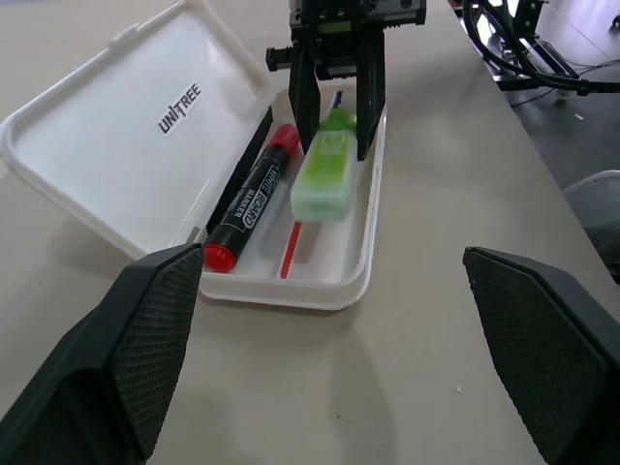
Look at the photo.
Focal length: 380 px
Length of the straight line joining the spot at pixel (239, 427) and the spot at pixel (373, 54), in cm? 19.9 centimeters or so.
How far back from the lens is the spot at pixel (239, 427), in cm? It's 13.5 centimeters away.
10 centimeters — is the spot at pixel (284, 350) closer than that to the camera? no
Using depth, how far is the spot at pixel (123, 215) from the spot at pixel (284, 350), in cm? Close to 9.5 centimeters.
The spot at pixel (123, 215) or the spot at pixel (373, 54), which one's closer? The spot at pixel (123, 215) is closer.
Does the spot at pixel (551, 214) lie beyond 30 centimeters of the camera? no
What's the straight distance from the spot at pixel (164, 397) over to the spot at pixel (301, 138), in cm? Close to 17.2 centimeters.
